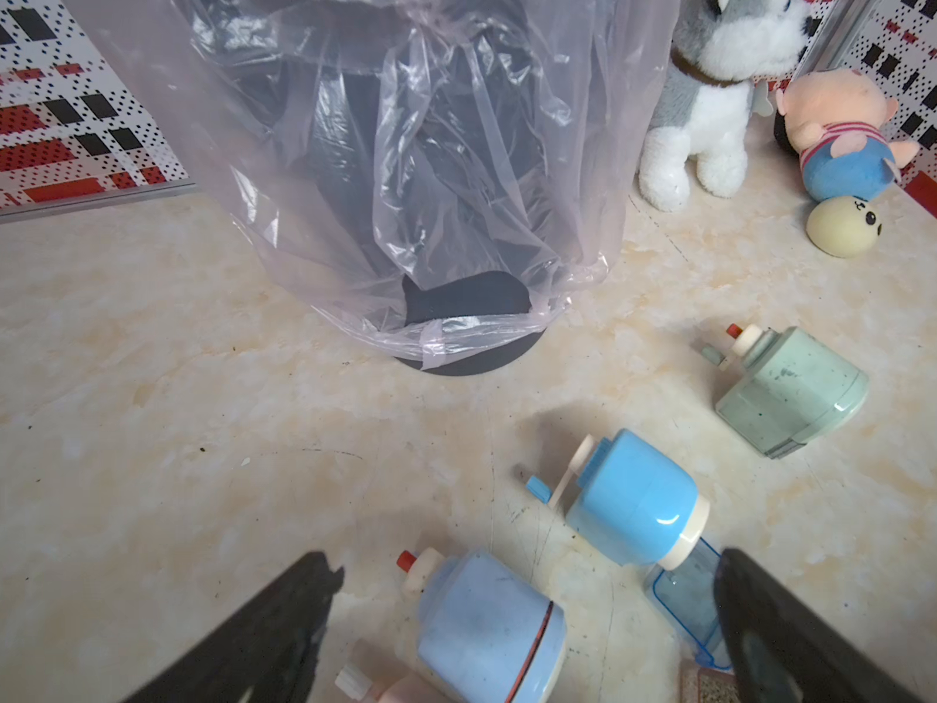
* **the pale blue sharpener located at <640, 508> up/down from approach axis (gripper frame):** down by 9 centimetres
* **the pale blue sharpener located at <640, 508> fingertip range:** 15 centimetres
